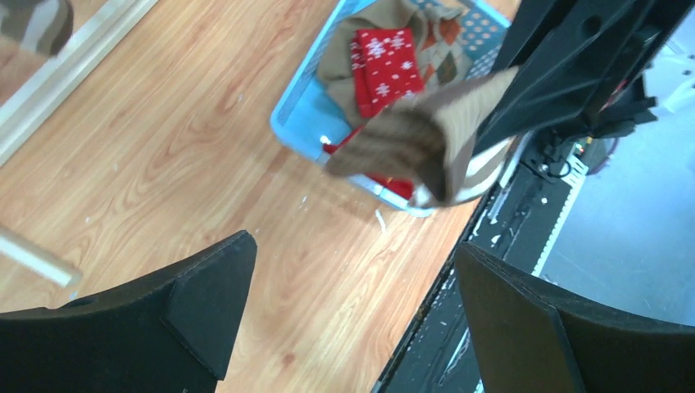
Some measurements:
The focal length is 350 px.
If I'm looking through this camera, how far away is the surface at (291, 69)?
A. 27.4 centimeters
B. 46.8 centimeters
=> B.
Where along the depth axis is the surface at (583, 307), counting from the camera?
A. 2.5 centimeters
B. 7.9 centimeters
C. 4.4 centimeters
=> B.
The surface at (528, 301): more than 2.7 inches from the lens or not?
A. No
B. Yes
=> B.
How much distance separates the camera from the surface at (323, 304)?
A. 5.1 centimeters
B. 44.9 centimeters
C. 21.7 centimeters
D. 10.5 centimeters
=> B.
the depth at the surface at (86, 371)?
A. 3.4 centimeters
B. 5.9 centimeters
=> B.
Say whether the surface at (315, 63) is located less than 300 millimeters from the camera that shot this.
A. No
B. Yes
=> A.
